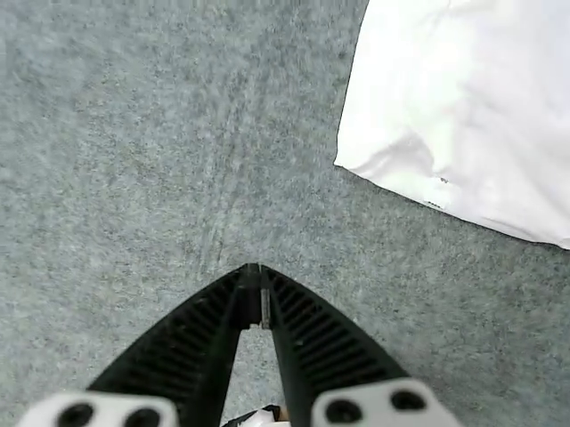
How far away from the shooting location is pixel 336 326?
0.327 feet

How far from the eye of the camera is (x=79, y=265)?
25.5cm

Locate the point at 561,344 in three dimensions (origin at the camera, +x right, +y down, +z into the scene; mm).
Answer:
(186, 88, 262)

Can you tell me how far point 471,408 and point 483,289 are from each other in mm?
86

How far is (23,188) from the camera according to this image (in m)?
0.244

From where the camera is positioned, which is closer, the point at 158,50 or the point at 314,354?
the point at 314,354

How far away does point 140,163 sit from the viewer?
23.9cm

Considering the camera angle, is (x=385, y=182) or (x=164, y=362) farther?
(x=385, y=182)

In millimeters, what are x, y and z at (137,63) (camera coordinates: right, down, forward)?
(-76, -81, 226)

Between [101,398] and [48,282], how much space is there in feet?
0.704

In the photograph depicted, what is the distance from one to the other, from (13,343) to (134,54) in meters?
0.203

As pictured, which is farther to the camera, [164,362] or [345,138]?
[345,138]

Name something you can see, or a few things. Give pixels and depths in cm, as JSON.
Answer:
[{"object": "white shirt", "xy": [463, 115], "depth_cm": 22.8}]

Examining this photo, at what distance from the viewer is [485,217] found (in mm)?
241

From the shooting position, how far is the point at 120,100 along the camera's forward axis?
0.231 metres

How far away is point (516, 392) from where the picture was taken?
0.270 metres

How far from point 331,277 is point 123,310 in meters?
0.135

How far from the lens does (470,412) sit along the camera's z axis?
27.3 cm
